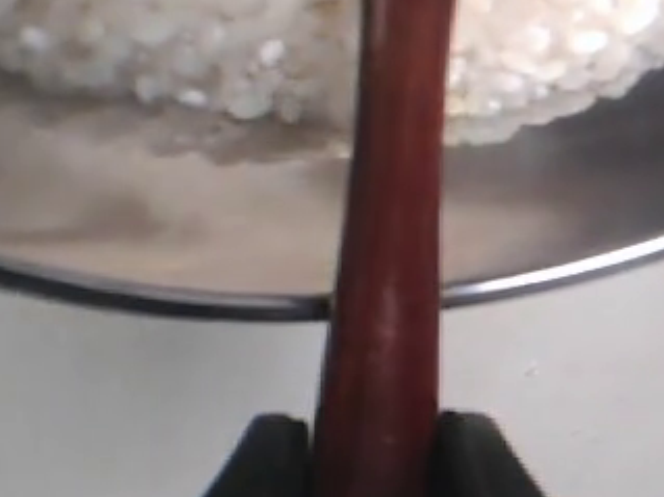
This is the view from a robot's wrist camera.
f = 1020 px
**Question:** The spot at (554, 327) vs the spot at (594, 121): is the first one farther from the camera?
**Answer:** yes

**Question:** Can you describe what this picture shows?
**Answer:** A gripper holds a reddish-brown wooden handle that reaches over the rim of a shiny metal bowl or pan containing white rice, on a pale surface.

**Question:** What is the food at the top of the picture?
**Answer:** It looks like cooked white rice.

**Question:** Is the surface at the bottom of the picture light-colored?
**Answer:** Yes, the surface there is a pale, whitish color.

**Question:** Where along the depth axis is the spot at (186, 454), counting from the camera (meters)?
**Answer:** about 0.277 meters

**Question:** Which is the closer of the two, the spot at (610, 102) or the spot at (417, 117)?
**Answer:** the spot at (417, 117)

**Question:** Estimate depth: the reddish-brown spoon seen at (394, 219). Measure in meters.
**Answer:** about 0.092 meters

